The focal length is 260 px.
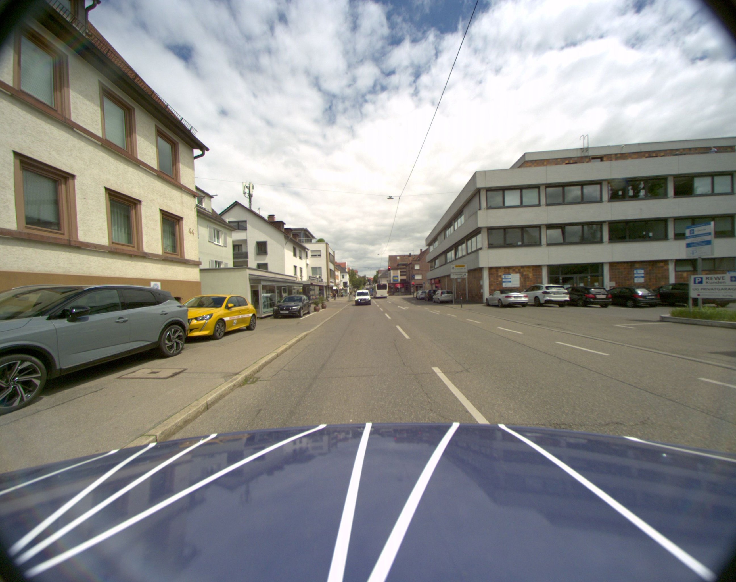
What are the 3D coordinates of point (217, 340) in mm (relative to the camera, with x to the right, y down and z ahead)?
(-5058, 1526, 8576)

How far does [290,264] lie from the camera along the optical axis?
33613mm

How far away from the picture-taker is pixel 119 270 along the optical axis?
290 inches

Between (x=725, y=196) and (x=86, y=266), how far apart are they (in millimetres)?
40859

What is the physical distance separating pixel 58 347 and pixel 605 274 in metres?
32.3

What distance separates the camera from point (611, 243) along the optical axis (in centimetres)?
2309

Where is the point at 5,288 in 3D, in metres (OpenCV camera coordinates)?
(-7.02, -0.10, 4.98)

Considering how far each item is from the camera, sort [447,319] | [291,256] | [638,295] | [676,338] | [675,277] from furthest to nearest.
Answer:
[291,256] → [675,277] → [638,295] → [447,319] → [676,338]

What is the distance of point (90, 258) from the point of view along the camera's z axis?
660cm

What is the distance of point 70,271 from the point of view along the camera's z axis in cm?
615

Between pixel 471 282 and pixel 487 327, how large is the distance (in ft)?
60.0

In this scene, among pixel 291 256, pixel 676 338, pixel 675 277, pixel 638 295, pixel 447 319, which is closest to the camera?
pixel 676 338

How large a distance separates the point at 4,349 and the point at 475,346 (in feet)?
27.9

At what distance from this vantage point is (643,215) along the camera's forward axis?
22.2m

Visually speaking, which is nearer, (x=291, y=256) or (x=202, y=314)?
(x=202, y=314)

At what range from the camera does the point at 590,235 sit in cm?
2818

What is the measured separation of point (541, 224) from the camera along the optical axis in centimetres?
2337

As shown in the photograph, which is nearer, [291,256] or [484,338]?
[484,338]

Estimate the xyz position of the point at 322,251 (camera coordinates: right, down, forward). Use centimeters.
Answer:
(-878, -796, 4837)

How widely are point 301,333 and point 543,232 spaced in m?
23.9

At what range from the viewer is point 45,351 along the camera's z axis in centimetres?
352

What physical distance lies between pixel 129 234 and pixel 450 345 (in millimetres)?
10165

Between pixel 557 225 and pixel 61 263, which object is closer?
pixel 61 263
